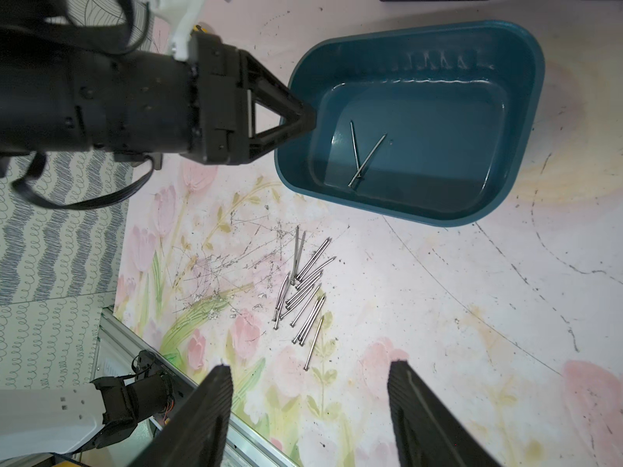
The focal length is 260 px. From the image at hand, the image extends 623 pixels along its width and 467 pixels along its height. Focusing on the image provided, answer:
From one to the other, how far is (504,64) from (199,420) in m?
0.314

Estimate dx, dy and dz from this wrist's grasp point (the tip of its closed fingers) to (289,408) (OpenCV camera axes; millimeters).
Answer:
(-31, 184, 281)

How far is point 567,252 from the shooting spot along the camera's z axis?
23.7 centimetres

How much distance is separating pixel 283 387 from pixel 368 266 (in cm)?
21.1

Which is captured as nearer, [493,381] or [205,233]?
[493,381]

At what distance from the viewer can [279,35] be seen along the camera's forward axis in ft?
1.351

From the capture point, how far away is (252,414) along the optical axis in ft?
1.345

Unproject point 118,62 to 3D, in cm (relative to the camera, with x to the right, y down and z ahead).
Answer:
(-10.6, -8.8, 14.0)

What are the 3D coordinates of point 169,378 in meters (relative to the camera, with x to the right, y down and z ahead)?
(-0.272, 0.259, 0.502)

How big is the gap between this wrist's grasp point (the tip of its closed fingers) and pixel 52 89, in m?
0.173

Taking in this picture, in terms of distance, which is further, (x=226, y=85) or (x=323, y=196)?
(x=323, y=196)

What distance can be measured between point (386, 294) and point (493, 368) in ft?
0.384

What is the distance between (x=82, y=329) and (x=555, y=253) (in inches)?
35.82

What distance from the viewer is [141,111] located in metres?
0.146

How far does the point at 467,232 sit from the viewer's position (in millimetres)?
276

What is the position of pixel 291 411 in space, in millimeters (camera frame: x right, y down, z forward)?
(-29, 235, 375)

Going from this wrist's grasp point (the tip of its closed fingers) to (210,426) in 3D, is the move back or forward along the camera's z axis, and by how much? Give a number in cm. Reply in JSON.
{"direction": "back", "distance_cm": 1.8}

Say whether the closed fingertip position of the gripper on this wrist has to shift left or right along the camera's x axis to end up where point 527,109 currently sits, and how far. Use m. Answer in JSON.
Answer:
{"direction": "right", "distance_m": 0.166}

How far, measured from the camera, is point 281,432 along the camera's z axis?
15.03 inches

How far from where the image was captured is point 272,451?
15.27 inches

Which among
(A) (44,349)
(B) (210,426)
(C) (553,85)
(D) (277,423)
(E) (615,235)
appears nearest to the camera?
(B) (210,426)

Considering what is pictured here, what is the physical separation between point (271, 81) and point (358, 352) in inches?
11.50

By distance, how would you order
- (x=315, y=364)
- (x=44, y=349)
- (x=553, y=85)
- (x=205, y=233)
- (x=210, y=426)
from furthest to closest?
(x=44, y=349)
(x=205, y=233)
(x=315, y=364)
(x=553, y=85)
(x=210, y=426)

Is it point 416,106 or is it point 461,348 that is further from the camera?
point 416,106

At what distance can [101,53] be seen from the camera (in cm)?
13.6

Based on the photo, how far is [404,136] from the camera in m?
0.307

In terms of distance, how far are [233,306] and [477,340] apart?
0.345m
